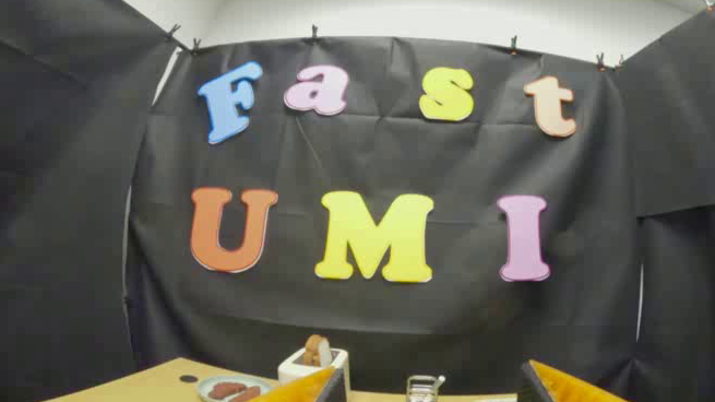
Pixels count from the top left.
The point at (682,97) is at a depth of 73.9 centimeters.
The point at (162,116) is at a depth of 139.4 centimeters.
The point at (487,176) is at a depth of 107.1 centimeters.
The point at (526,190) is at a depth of 102.9 centimeters.
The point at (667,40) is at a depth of 78.3 centimeters.
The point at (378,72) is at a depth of 128.5 centimeters.
